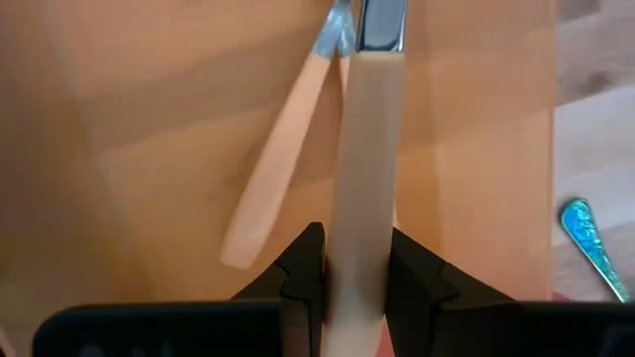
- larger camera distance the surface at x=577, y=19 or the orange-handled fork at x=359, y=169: The surface at x=577, y=19
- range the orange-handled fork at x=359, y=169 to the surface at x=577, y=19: 0.180 m
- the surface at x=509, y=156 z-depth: 0.184 m
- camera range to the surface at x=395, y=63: 0.077 m
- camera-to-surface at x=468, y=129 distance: 0.176 m
